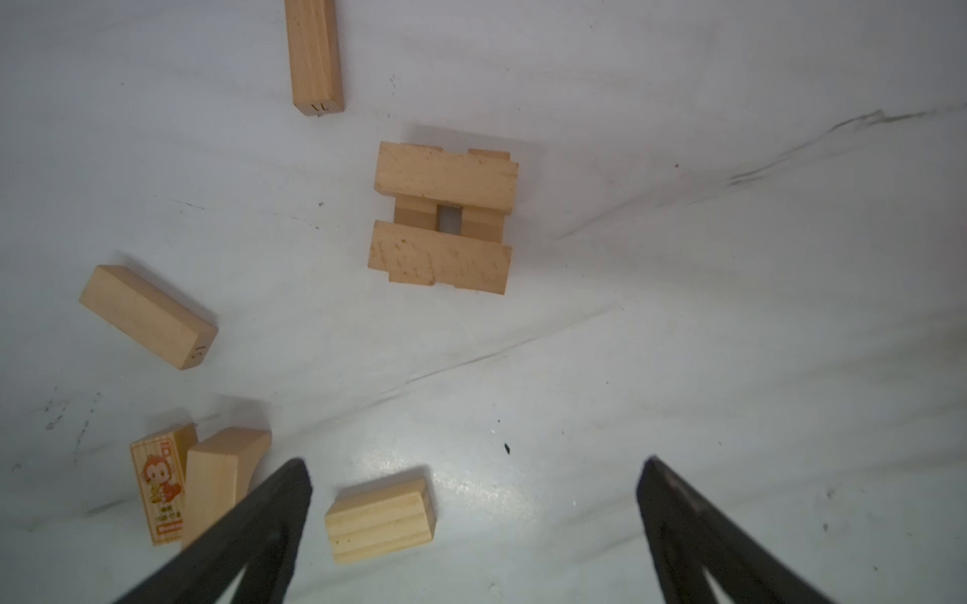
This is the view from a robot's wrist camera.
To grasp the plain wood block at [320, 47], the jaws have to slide left.
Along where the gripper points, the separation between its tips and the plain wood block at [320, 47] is 17.1 cm.
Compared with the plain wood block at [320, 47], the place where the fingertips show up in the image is lower.
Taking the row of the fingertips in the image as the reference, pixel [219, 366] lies above it.
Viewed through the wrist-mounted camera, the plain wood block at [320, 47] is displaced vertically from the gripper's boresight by 11.5 cm up.
